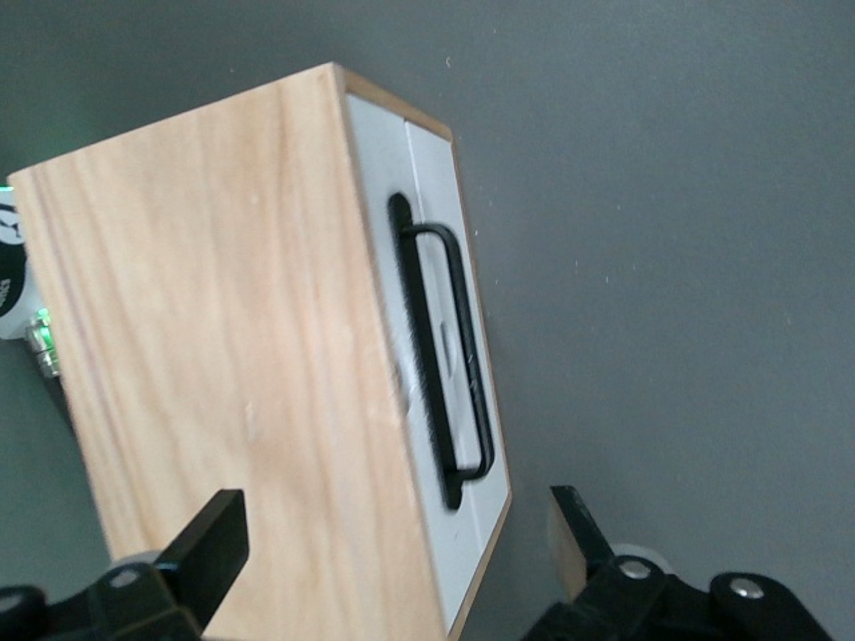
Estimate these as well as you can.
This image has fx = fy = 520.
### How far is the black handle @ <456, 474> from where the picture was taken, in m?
0.330 m

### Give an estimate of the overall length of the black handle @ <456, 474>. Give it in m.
0.163 m

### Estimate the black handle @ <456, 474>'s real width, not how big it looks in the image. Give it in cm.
3.9 cm

